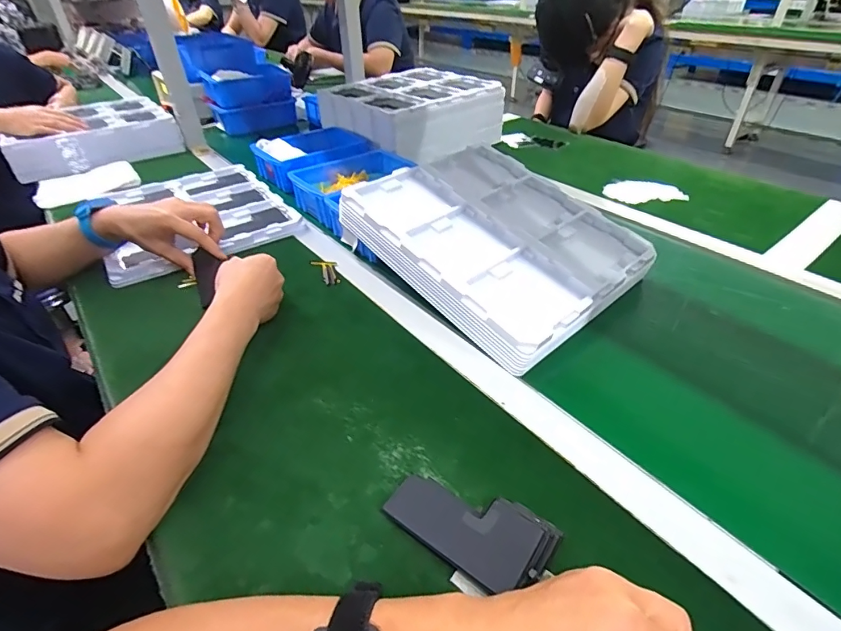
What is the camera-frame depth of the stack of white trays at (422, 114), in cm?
104.4
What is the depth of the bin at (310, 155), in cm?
90.3
